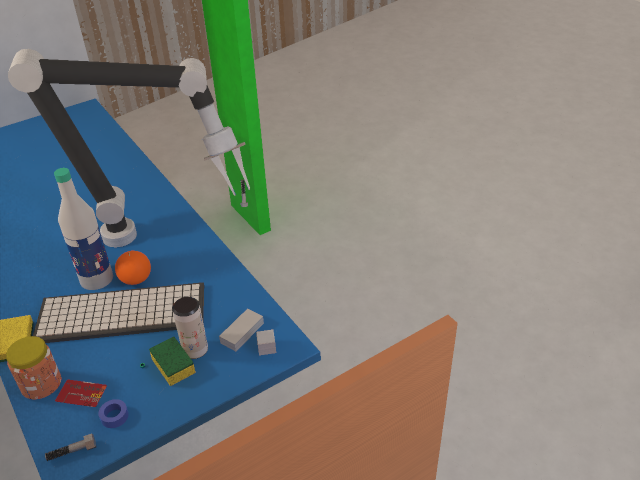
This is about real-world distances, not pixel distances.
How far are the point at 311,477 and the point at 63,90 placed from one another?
1.694 m

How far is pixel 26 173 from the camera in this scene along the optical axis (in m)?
1.958

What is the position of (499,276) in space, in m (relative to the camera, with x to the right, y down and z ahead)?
(0.741, 0.151, 2.859)

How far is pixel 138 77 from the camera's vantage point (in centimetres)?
151.8

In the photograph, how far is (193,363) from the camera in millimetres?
1373

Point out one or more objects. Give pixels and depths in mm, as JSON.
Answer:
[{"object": "cube", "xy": [266, 342], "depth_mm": 1400}, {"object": "jar", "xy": [33, 367], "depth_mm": 1299}]

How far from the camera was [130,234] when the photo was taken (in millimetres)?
1693

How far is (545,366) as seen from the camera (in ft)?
8.184

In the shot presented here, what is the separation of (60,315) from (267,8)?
327.8cm

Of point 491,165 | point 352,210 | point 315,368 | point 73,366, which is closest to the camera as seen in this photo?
point 73,366

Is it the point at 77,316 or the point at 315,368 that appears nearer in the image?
the point at 77,316

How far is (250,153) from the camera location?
2.825m

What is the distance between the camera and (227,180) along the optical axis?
168.6 centimetres

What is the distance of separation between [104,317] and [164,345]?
18.0cm

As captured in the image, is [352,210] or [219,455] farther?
[352,210]

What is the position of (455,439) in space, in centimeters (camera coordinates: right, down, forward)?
(44.5, 65.6, 227.6)

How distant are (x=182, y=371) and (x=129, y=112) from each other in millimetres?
2936

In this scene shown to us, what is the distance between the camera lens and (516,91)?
4.043 m
